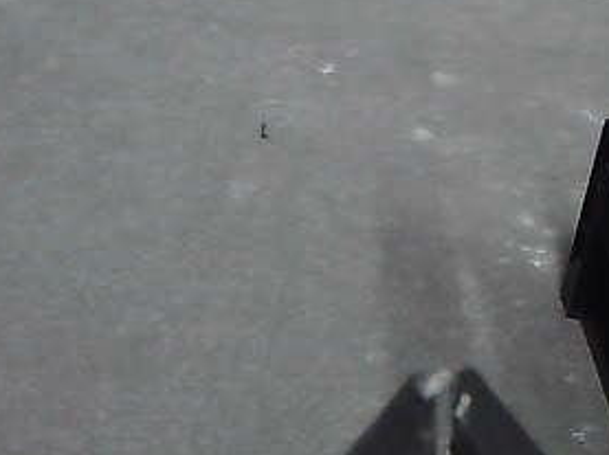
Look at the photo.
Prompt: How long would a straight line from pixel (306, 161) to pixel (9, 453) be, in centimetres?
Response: Somewhere around 19.6 centimetres.

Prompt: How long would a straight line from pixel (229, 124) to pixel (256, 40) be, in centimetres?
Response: Somewhere around 10.8 centimetres.

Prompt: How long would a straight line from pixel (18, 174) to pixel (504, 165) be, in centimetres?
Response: Somewhere around 21.1 centimetres.

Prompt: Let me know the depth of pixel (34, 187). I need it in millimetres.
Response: Maybe 415 millimetres.

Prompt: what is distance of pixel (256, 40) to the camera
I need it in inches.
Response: Somewhere near 22.3 inches.

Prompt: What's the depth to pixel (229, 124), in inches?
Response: Pixel (229, 124) sits about 18.7 inches away.

